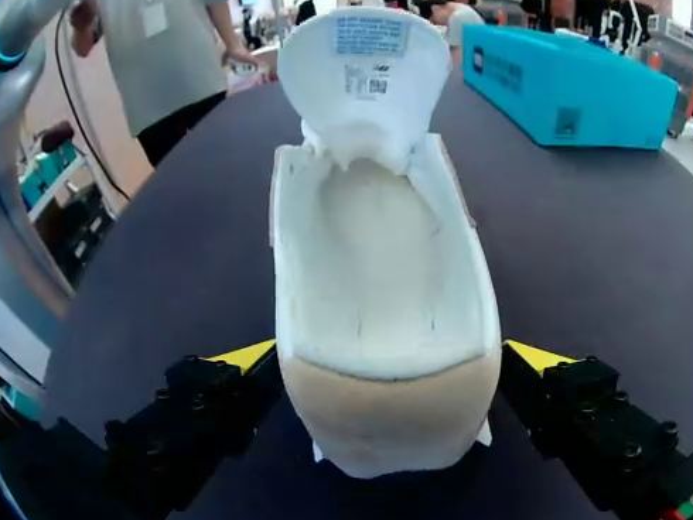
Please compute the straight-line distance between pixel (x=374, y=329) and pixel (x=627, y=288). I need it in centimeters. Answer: They're about 21 cm apart.
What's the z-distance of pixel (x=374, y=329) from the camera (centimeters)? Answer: I'd say 15 cm.
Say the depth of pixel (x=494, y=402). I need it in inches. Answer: Maybe 6 in.
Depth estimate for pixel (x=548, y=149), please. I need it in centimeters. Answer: 31 cm from the camera.
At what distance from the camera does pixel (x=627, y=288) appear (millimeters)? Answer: Roughly 159 mm from the viewpoint.
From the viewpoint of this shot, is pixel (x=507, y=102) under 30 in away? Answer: Yes
